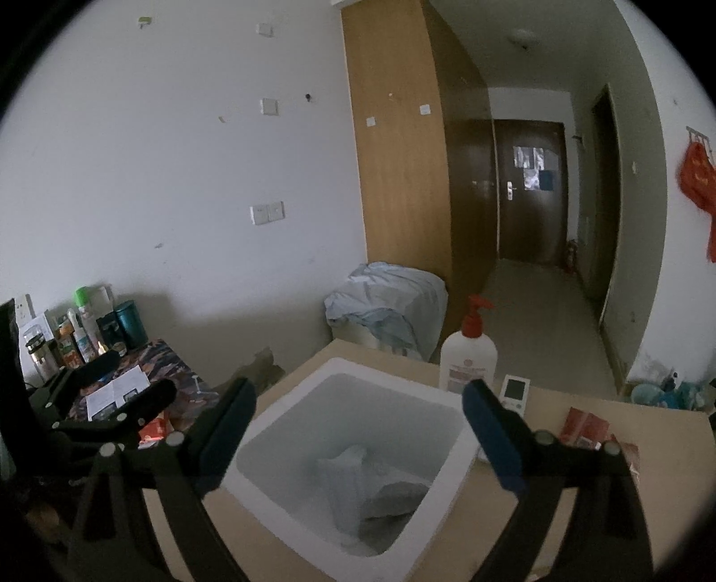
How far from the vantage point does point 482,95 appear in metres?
2.131

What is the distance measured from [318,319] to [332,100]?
130.1 cm

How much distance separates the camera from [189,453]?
0.060 m

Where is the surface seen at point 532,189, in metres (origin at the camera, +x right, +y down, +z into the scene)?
(2.280, -1.516, 2.843)

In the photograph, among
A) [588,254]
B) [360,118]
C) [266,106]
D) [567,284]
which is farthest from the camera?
[567,284]

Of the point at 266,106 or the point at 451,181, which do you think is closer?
the point at 266,106

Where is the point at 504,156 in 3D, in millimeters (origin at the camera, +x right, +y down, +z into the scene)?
(1931, -1972, 2879)

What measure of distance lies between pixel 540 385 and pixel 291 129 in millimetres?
1916

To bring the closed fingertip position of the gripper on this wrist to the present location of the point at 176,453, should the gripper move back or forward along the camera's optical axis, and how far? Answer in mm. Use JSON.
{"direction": "back", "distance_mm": 72}

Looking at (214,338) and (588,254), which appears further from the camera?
(588,254)

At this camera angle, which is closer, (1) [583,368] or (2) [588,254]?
(1) [583,368]

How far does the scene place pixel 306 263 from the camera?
54.38 inches

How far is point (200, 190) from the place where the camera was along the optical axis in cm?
84.5

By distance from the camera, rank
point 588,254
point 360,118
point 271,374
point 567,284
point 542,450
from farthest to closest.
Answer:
1. point 567,284
2. point 588,254
3. point 360,118
4. point 271,374
5. point 542,450

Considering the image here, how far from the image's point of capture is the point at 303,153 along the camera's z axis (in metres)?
1.213

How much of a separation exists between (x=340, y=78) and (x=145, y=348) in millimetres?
1748

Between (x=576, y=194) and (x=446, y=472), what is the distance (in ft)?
12.805

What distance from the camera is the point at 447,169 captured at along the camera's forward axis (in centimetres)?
129.9

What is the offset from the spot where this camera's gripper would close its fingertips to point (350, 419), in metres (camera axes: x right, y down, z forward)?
(-0.010, 0.086, 0.148)

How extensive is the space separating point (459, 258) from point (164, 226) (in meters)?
1.612

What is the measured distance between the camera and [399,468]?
0.904 feet

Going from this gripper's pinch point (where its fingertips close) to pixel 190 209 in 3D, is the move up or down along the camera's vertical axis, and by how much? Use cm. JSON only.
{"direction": "up", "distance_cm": 39.0}

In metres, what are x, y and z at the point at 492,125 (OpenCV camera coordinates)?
(1.724, -2.320, 2.677)

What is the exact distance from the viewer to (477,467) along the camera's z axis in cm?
28.9

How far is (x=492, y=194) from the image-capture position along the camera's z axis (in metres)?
2.760

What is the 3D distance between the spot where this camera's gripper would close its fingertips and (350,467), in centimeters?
15.5

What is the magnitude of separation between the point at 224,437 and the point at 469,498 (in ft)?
1.024
